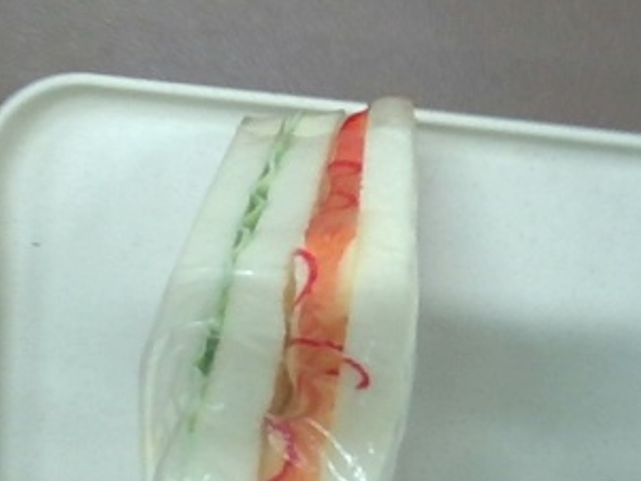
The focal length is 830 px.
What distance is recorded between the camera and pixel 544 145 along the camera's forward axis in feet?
0.828

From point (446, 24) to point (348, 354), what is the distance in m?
0.130

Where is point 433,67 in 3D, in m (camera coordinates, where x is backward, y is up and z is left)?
(-0.253, 0.051, -0.033)

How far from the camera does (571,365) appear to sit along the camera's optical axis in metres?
0.256

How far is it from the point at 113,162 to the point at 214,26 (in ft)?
0.167

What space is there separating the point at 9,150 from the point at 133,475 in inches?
4.33

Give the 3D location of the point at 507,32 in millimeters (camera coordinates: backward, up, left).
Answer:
(-252, 60, -55)

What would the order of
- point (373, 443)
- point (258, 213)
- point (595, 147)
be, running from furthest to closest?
point (595, 147)
point (258, 213)
point (373, 443)

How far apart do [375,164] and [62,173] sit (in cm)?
11.5

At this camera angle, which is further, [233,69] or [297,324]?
[233,69]

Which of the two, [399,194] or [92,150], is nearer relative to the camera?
[399,194]

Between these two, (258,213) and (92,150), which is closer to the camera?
(258,213)

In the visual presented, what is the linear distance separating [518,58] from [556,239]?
5.5 centimetres

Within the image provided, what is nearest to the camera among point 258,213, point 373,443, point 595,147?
point 373,443

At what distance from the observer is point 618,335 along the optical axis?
25.5 centimetres

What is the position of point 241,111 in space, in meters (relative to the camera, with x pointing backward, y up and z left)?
(-0.256, 0.038, 0.024)

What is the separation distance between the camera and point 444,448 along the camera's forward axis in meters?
0.260

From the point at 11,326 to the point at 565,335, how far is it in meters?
0.175

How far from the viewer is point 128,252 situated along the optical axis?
26.0cm

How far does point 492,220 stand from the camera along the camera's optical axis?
25.4cm

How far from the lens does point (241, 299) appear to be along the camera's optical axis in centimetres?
16.7

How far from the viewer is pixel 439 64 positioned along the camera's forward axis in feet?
0.831

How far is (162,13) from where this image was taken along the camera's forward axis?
257mm
